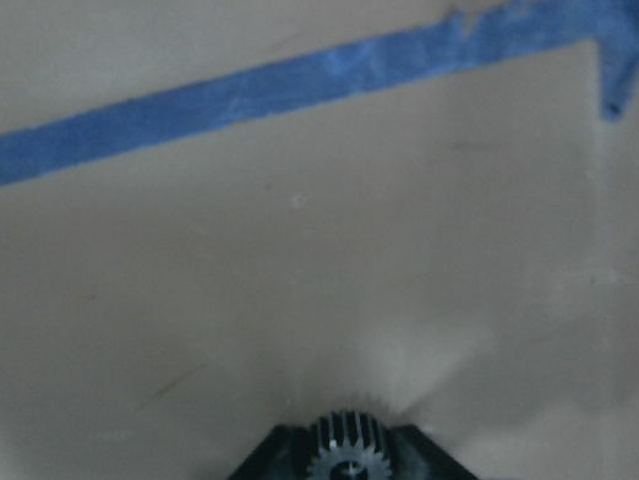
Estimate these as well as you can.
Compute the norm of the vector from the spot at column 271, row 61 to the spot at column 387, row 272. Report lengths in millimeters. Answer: About 53mm apart.
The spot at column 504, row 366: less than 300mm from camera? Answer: Yes.
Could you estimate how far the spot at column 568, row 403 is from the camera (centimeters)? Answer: Depth: 14.7cm.
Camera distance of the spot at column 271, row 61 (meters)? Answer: Estimated at 0.112m.
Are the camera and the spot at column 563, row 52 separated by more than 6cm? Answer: Yes.
